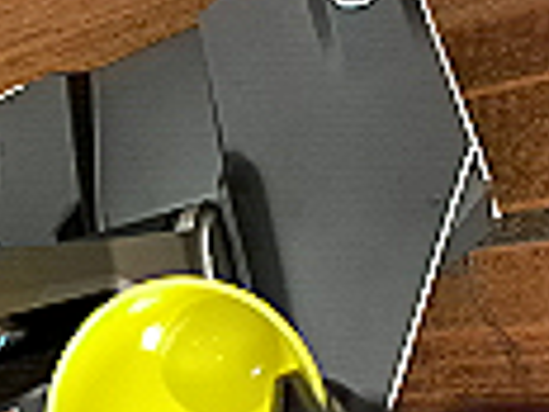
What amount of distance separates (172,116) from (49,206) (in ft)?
0.625

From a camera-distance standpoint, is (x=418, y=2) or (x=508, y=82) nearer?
(x=418, y=2)

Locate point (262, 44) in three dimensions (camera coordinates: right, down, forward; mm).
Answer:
(-13, -176, 464)

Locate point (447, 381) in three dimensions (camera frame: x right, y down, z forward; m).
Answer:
(0.252, 0.258, 0.644)

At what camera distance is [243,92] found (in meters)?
0.461

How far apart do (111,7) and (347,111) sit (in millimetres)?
570

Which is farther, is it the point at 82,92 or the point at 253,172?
the point at 82,92

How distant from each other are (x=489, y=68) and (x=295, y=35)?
0.266 meters

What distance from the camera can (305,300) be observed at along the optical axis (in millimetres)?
400

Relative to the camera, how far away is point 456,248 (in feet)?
1.419

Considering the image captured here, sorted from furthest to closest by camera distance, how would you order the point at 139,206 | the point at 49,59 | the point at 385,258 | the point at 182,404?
1. the point at 49,59
2. the point at 139,206
3. the point at 385,258
4. the point at 182,404

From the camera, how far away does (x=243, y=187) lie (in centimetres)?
43.5

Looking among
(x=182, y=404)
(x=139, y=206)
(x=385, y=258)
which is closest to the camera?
(x=182, y=404)

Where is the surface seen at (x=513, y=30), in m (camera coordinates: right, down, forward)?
(0.289, -0.213, 0.535)

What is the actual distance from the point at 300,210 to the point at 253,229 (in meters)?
0.050

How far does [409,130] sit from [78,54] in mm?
633

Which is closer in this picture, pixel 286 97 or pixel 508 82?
pixel 286 97

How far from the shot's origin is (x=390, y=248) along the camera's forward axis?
38.9 centimetres

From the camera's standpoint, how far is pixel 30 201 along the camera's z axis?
0.529 m

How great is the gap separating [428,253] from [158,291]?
0.286 meters

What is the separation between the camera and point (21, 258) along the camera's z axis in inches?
8.57

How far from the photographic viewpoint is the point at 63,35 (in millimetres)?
791

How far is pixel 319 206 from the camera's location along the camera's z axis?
41.5 cm
